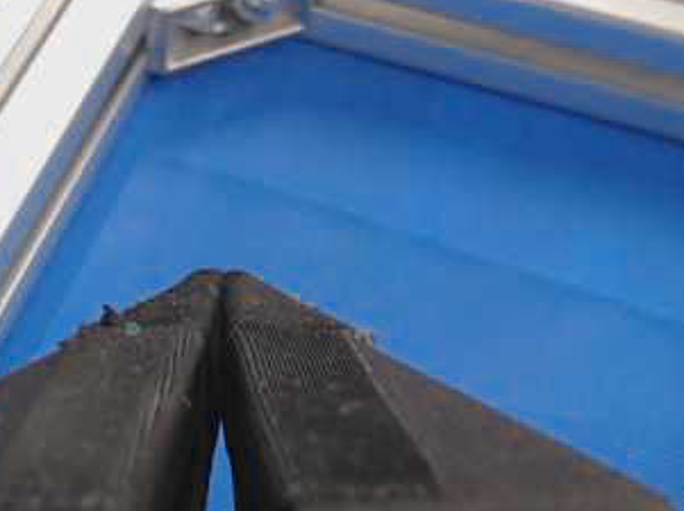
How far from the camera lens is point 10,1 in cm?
29.2

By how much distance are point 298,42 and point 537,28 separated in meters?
0.053

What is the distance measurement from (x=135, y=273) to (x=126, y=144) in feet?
0.118

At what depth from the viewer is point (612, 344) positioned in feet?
0.934

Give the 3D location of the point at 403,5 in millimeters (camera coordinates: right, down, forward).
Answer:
(14, -56, 325)

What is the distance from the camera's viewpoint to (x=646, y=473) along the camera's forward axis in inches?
10.46

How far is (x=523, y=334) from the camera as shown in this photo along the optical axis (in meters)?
0.283

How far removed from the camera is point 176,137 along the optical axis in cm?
30.6

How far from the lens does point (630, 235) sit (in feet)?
1.000

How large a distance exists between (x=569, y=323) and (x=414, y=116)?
0.202 ft

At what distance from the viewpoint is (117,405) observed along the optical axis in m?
0.095

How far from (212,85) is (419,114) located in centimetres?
4.6

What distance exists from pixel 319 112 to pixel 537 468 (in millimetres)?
239

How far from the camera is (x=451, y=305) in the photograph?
0.935ft

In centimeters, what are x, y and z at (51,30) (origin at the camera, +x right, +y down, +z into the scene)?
(-6.1, -4.7, 29.8)

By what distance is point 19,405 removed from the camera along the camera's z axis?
0.094m

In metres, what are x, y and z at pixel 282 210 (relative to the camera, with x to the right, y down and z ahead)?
(-0.012, -0.009, 0.296)

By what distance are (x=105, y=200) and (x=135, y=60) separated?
37mm
